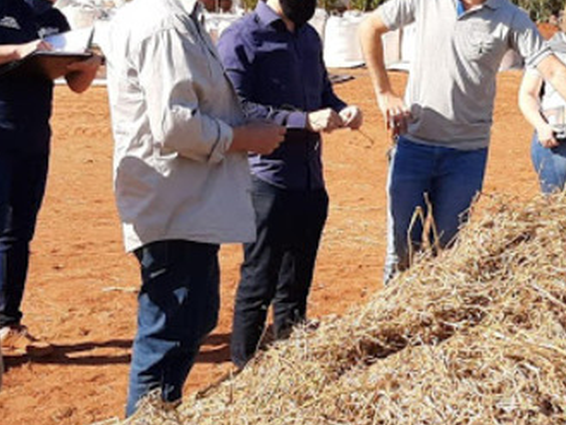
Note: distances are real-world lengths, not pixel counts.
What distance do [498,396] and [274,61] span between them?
2.43 meters

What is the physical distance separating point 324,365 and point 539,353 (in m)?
0.61

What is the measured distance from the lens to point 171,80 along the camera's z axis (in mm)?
3045

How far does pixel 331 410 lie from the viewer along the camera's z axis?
246 cm

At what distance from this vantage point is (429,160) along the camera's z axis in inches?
181

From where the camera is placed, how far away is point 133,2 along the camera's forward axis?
10.7ft

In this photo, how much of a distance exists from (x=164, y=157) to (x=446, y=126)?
70.2 inches

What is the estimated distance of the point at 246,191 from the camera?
3381 mm

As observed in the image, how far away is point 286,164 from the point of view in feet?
14.2

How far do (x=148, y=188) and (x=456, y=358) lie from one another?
121 cm

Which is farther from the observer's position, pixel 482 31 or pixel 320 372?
pixel 482 31

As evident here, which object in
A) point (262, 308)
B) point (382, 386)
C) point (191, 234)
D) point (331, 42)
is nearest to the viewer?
point (382, 386)

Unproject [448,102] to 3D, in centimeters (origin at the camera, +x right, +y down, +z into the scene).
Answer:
(75, -50, 453)

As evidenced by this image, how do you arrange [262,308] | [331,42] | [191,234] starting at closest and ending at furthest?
[191,234] < [262,308] < [331,42]

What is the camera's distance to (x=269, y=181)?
14.3 feet

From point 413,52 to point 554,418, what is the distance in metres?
2.78

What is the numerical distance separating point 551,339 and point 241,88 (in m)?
2.25

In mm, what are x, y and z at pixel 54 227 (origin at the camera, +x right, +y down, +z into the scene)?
(-1847, 120, 8363)

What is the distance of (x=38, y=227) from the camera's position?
27.4 feet

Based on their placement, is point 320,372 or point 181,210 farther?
point 181,210

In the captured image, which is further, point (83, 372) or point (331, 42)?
point (331, 42)

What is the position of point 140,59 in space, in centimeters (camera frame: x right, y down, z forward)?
(-43, -47, 309)

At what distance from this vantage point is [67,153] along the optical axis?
12.2 meters
